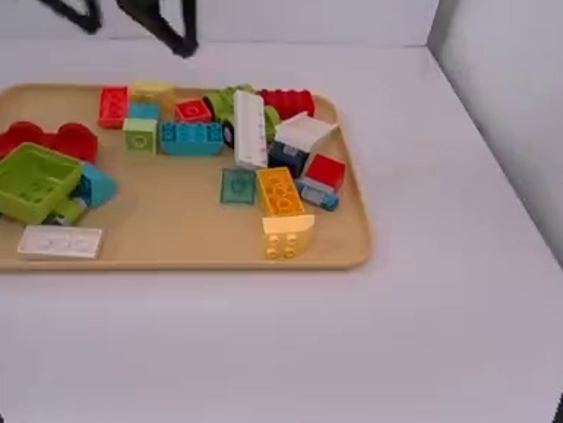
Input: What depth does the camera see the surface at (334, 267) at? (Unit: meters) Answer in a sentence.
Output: I'd say 0.516 m.
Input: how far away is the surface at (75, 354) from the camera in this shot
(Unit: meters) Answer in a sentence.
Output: I'd estimate 0.428 m.
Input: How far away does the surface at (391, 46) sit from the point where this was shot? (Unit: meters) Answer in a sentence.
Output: I'd say 0.837 m.
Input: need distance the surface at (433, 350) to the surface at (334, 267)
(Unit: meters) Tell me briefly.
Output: Best guess: 0.111 m.
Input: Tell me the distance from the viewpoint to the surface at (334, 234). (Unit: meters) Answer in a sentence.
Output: Its depth is about 0.546 m.
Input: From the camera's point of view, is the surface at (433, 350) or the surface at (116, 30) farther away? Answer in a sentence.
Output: The surface at (116, 30) lies farther out.
